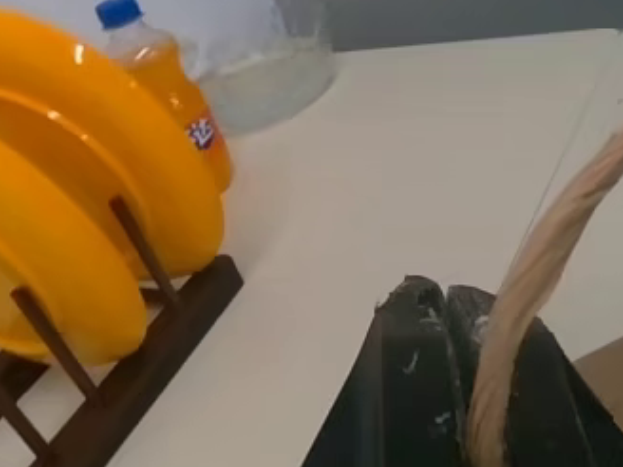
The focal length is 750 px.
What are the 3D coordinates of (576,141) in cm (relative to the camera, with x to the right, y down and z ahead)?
(16.9, -5.9, 47.0)

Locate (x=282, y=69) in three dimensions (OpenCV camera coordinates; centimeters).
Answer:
(-2.5, -13.8, 64.4)

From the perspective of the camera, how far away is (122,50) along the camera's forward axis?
0.517 m

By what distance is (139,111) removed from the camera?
0.361 meters

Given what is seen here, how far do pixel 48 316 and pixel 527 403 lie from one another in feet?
1.071

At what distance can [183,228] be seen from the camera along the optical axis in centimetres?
40.6

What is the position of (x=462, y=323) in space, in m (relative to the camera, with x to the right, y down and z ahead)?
(0.015, 0.009, 0.076)

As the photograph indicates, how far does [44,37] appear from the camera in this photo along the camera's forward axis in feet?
1.168

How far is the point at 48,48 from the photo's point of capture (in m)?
0.356

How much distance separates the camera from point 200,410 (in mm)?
388

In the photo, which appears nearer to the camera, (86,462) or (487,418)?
(487,418)

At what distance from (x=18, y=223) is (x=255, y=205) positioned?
23.8 centimetres

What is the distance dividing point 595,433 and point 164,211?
0.347 metres

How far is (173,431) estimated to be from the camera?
15.02 inches

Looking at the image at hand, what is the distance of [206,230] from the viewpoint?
0.410 m

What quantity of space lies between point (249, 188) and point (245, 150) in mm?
72

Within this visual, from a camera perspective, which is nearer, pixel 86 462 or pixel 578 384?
pixel 578 384

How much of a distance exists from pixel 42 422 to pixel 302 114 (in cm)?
33.7

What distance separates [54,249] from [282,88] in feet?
1.166

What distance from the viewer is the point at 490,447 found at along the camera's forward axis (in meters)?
0.061
